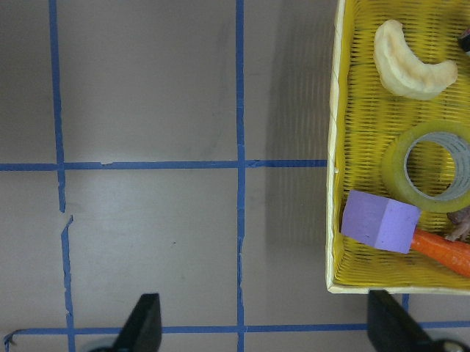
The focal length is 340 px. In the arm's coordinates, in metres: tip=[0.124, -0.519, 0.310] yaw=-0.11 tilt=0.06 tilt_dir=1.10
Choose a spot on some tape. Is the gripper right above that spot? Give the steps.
Tape: pixel (449, 135)
Going straight down, the gripper lands at: (242, 208)
Offset right in the picture ≈ 0.248 m
Offset up in the picture ≈ 0.092 m
Picture right, in the arm's axes = (cos(yaw), sin(yaw)) = (cos(-0.11), sin(-0.11)) = (0.994, -0.110)
Picture up, in the arm's axes = (-sin(yaw), cos(yaw)) = (0.110, 0.994)
Move = offset right × picture right + offset up × picture up = 0.248 × (0.994, -0.110) + 0.092 × (0.110, 0.994) = (0.257, 0.064) m
New position = tip + move = (0.124, -0.519) + (0.257, 0.064) = (0.381, -0.455) m
Distance to move = √(0.257² + 0.064²) = 0.265 m
Lined up (within 0.02 m)? 0.265 ≥ 0.02, so no
